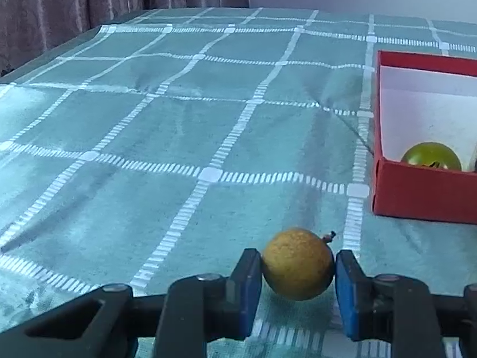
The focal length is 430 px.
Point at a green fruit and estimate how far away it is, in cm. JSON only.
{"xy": [431, 156], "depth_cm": 21.5}
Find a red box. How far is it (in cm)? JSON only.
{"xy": [465, 198], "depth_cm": 19.9}
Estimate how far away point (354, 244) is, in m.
0.201
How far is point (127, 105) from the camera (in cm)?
33.2
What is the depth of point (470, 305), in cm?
8.7
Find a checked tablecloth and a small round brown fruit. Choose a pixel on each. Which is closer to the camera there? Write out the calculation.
Checked tablecloth: at (141, 136), depth ≈ 28.9 cm
Small round brown fruit: at (298, 262), depth ≈ 14.2 cm
Comparison: 14.2 < 28.9
Closer: small round brown fruit
